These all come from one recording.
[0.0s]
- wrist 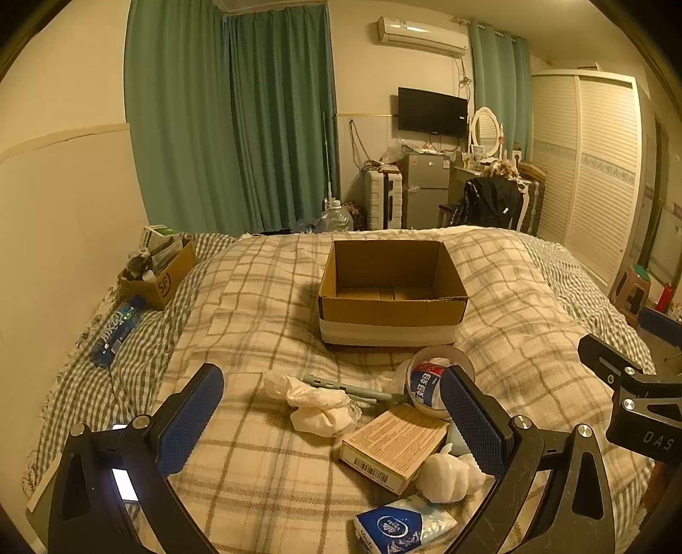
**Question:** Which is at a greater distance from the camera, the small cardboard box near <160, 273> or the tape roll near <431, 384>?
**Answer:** The small cardboard box.

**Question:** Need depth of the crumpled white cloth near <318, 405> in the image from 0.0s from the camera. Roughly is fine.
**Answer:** Roughly 0.2 m.

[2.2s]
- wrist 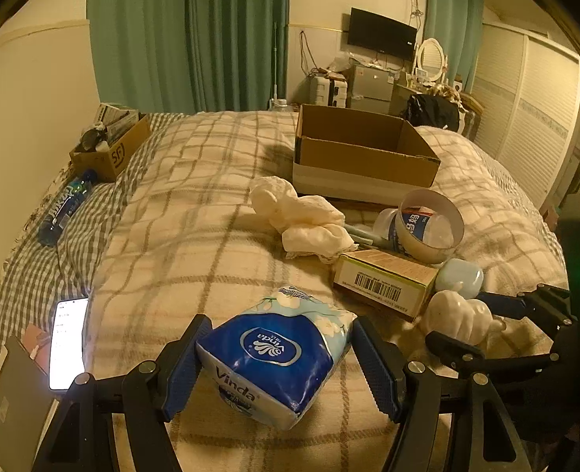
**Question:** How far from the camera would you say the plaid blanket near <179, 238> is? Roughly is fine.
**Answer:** Roughly 0.2 m.

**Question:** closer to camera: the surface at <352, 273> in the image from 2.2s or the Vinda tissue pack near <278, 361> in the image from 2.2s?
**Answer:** The Vinda tissue pack near <278, 361> in the image from 2.2s.

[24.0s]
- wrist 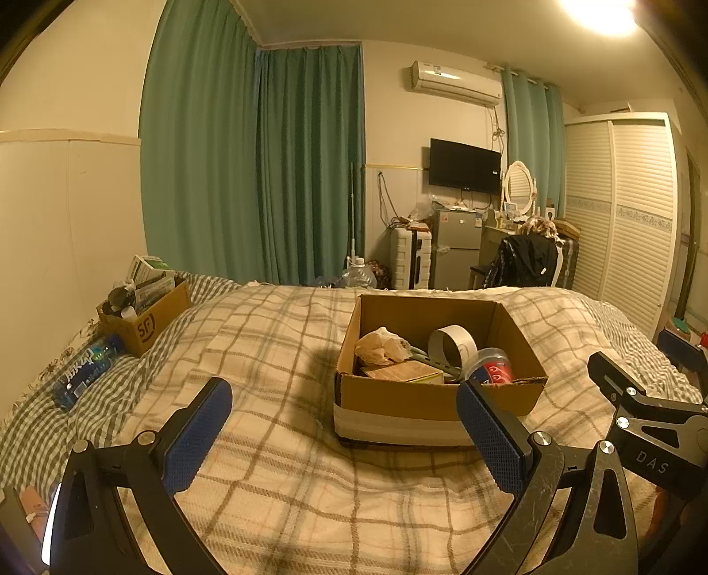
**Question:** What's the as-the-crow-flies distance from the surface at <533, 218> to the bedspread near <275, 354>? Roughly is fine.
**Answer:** Roughly 1.7 m.

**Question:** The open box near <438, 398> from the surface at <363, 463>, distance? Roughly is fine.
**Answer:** Roughly 0.1 m.

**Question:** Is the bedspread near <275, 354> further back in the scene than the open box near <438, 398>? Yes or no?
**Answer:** Yes.

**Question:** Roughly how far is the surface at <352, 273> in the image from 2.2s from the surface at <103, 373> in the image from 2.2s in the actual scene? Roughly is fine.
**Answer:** Roughly 0.2 m.

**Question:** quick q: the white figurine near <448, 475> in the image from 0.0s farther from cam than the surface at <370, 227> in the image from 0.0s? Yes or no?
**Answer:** No.

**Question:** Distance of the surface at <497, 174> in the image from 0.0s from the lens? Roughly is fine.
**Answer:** Roughly 1.3 m.

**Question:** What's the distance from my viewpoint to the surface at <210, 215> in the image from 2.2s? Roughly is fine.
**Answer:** Roughly 0.2 m.

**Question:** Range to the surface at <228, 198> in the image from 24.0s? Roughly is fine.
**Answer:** Roughly 1.5 m.

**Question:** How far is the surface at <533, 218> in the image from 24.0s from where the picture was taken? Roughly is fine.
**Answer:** Roughly 1.3 m.

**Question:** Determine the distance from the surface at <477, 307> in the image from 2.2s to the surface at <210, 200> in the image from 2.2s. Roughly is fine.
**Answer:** Roughly 0.3 m.

